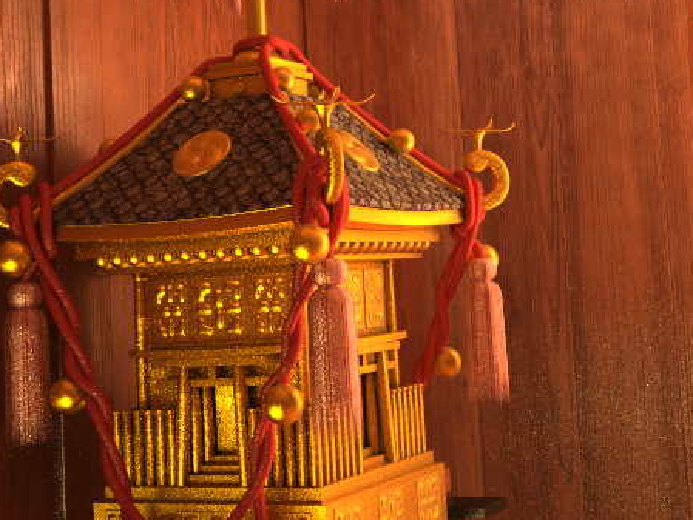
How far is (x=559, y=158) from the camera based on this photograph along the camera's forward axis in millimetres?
3460

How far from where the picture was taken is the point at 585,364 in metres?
3.44

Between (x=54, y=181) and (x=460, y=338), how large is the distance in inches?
61.7

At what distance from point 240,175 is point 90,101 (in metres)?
0.45

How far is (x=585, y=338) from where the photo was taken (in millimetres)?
3434

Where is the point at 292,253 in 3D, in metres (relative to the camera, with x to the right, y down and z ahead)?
(-0.07, -0.01, 1.74)

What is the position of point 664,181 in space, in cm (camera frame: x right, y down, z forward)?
(79, -19, 333)

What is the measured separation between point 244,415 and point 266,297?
0.17 meters

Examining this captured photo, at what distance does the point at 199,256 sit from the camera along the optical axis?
1.93 meters

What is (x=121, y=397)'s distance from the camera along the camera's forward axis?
7.50 ft

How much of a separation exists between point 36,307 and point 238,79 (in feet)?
1.45

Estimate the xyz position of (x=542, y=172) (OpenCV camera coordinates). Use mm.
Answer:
(504, -226, 3481)

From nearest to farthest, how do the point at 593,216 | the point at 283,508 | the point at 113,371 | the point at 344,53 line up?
the point at 283,508 → the point at 113,371 → the point at 344,53 → the point at 593,216

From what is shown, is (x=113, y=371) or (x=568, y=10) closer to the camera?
(x=113, y=371)

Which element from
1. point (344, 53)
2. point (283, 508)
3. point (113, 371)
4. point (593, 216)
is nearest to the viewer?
point (283, 508)

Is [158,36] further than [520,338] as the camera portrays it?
No

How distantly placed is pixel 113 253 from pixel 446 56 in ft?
5.63

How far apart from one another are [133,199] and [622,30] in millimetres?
1799

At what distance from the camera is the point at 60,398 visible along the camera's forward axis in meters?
1.97

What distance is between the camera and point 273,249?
188 cm

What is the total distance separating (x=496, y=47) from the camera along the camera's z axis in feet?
11.6

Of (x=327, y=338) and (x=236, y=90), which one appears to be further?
(x=236, y=90)

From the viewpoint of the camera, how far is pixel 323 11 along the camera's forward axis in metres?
2.93
